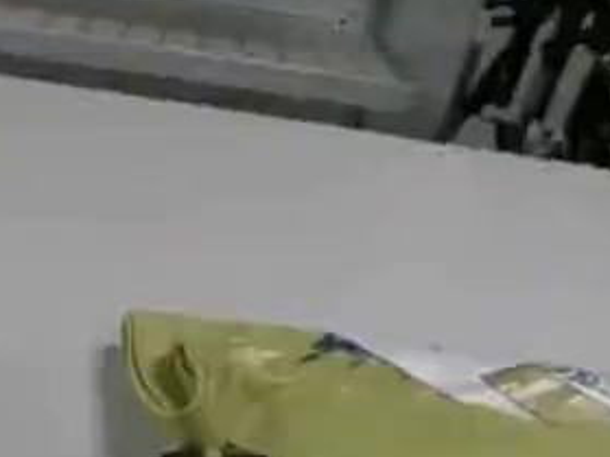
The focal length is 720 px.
Say the depth of point column 81, row 412.
[A] 2.6 in
[B] 9.4 in
[C] 4.9 in
[D] 1.3 in
-> [B]
How distant is point column 510, row 324 from point column 12, row 221?
[A] 9.9 in
[B] 5.9 in
-> [A]
I need to know which is nearer the camera, point column 412, row 99 or point column 479, row 344.
[A] point column 479, row 344
[B] point column 412, row 99
-> [A]
